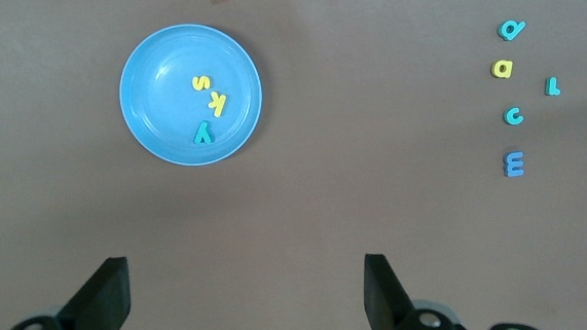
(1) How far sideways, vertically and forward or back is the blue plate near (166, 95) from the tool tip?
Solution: Approximately 145 millimeters left, 51 millimeters up and 413 millimeters forward.
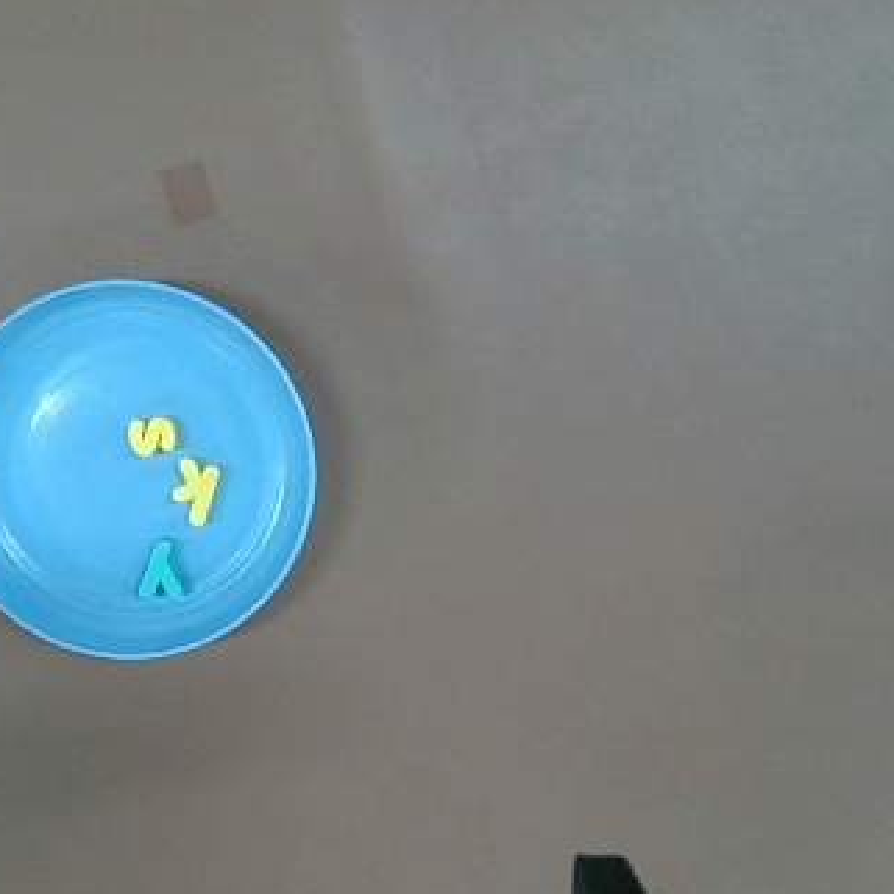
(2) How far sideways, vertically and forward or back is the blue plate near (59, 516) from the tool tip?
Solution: Approximately 134 millimeters left, 1 millimeter up and 418 millimeters forward.
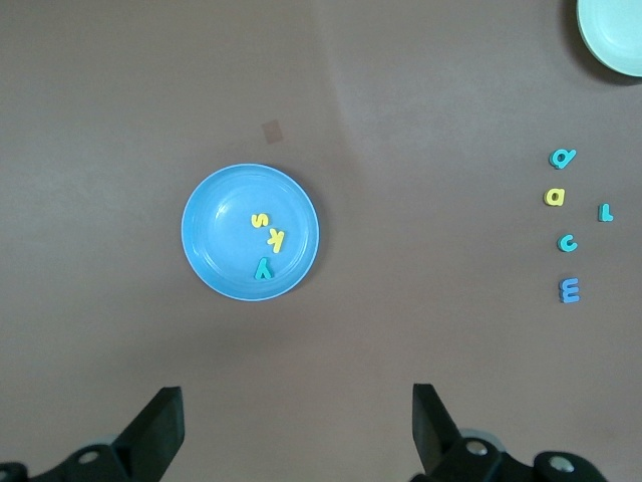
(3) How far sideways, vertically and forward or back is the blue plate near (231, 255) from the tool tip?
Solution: Approximately 129 millimeters left, 10 millimeters up and 418 millimeters forward.
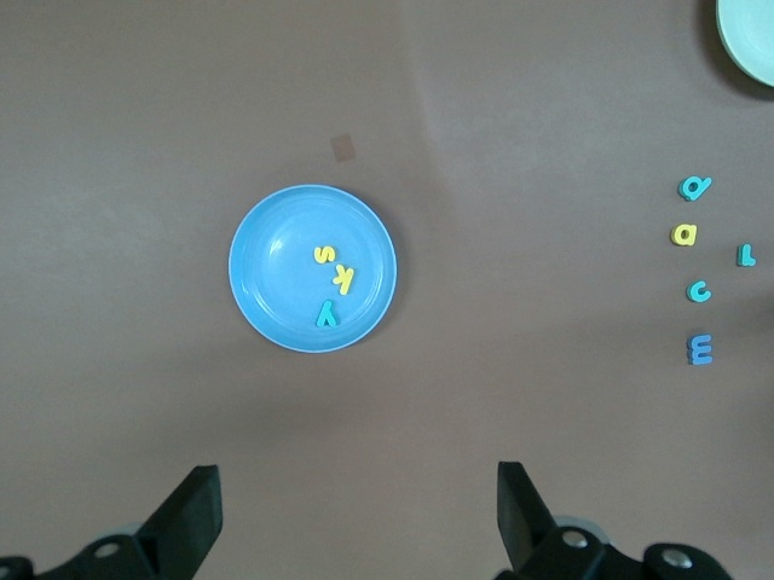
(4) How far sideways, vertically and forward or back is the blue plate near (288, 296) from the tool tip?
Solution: Approximately 116 millimeters left, 24 millimeters up and 413 millimeters forward.
